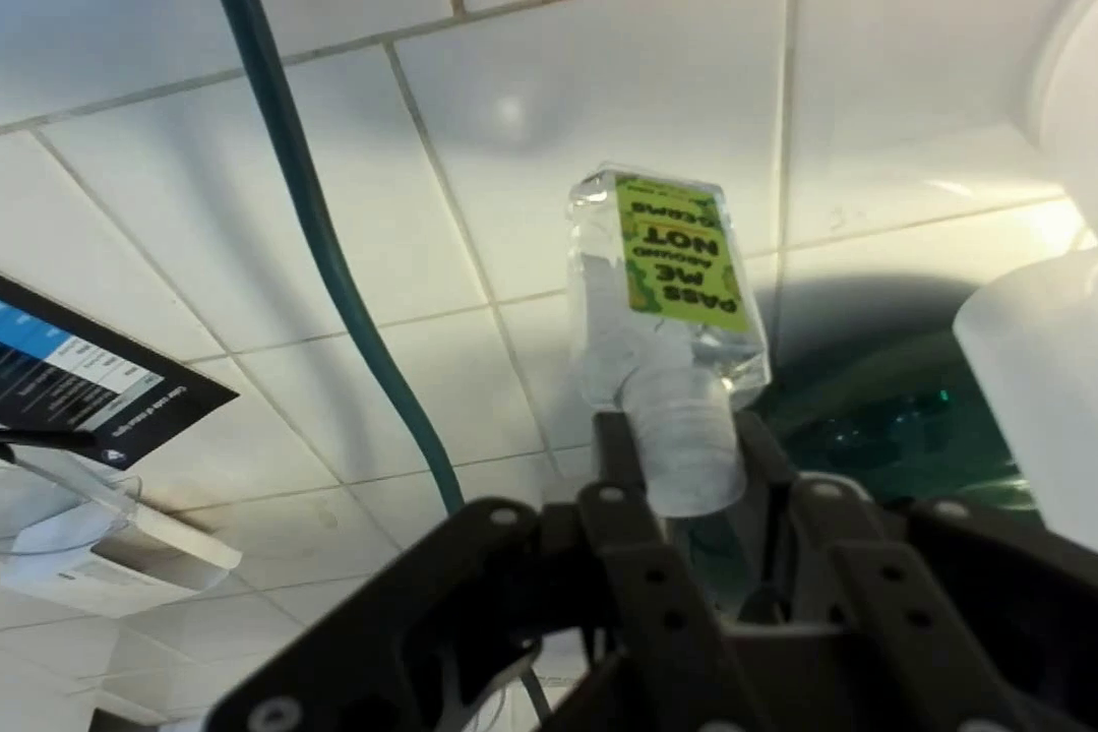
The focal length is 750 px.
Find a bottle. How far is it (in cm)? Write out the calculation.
Pixel: (670, 344)
Edge pixels: (575, 348), (762, 331)
Size in the image = √((762 - 575)² + (348 - 331)²) = 188 px
Real size ≈ 4.3 cm
Distance = focal length × real size / size in the image = 750 × 4.3 / 188 = 17.2 cm
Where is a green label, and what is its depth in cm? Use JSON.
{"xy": [675, 240], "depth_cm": 18.3}
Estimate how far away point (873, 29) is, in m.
0.209
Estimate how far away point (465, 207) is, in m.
0.251
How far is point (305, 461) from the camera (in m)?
0.366
